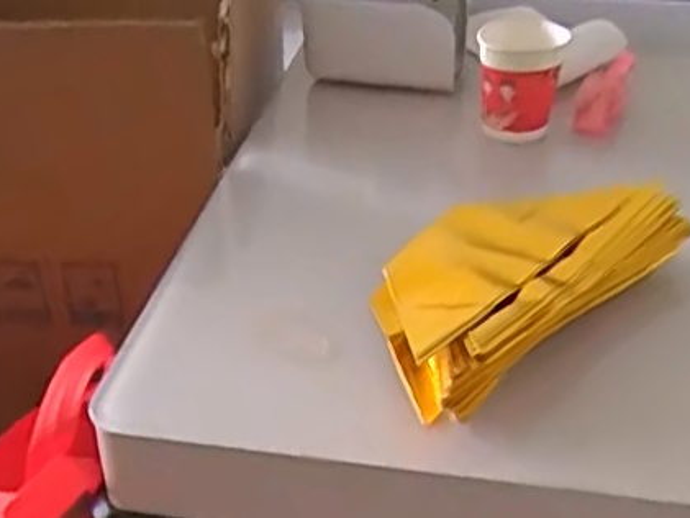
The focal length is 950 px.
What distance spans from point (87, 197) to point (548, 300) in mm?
435

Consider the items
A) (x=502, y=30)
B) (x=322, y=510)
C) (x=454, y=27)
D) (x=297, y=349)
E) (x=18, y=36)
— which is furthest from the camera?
(x=454, y=27)

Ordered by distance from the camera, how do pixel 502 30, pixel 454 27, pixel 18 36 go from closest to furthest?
pixel 18 36 → pixel 502 30 → pixel 454 27

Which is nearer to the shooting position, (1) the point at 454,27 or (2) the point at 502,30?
(2) the point at 502,30

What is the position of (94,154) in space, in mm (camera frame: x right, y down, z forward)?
(-200, -83, 758)

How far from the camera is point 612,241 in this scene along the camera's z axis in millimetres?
574

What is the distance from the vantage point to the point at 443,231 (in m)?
0.57

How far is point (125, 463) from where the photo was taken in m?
0.51

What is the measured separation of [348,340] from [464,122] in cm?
43.5

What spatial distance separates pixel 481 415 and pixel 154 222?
0.43m

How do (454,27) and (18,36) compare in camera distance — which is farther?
(454,27)

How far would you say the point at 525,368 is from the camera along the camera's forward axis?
1.771 ft

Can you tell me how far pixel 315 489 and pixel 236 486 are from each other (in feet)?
0.14

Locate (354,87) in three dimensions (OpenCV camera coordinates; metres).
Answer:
(0.010, -0.166, 0.920)

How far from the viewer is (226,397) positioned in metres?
0.53

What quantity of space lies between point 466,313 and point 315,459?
108 mm

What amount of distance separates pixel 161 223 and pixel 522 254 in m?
0.40

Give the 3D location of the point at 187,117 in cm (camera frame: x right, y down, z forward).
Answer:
(-12.6, -11.3, 75.8)

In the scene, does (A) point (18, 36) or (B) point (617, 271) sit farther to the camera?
(A) point (18, 36)

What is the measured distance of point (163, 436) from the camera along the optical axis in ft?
1.63

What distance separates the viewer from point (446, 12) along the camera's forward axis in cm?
87.4

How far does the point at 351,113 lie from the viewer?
3.039ft

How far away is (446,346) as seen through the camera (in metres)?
0.48
